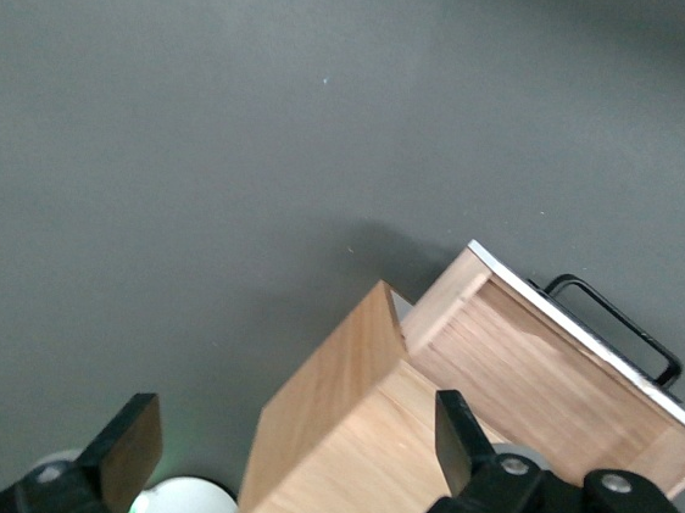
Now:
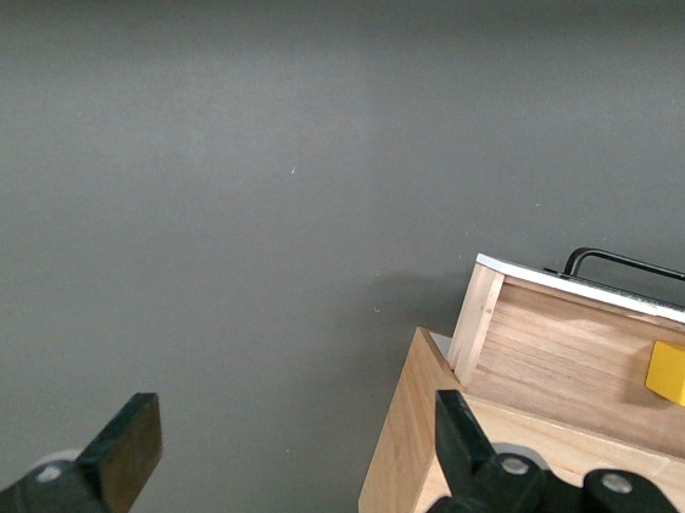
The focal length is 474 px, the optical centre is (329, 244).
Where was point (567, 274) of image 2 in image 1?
[546, 293]
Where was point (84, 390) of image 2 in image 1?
[32, 215]
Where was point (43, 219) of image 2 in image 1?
[40, 20]
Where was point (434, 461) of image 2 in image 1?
[356, 412]
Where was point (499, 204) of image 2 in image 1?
[508, 197]
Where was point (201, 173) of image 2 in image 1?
[230, 42]
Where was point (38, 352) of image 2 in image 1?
out of view
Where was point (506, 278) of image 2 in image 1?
[492, 276]
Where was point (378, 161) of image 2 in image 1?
[413, 107]
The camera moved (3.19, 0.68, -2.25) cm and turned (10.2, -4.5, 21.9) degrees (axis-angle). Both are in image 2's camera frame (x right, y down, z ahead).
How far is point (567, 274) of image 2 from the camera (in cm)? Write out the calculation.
Match in image 1: (546, 293)
Lens distortion: small
With the camera's turn undone = (546, 293) rotated by (-10.2, 4.5, -21.9) degrees = (616, 284)
Shift in x = 616 - 567 = 49 px
Pixels from centre = 616 - 329 = 287 px
Depth = (focal length · move right - pixels from centre · move ahead) / shift = (474 · 3.19 - 287 · (-2.25)) / 49 = (1512.06 - (-645.75)) / 49 = 2157.81 / 49 = 44.0 cm
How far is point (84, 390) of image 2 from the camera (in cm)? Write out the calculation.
Match in image 1: (32, 215)
Lens distortion: small
With the camera's turn undone = (32, 215) rotated by (-10.2, 4.5, -21.9) degrees = (100, 401)
Shift in x = 100 - 84 = 16 px
Pixels from centre = 100 - 329 = -229 px
Depth = (focal length · move right - pixels from centre · move ahead) / shift = (474 · 3.19 - (-229) · (-2.25)) / 16 = (1512.06 - 515.25) / 16 = 996.81 / 16 = 62.3 cm
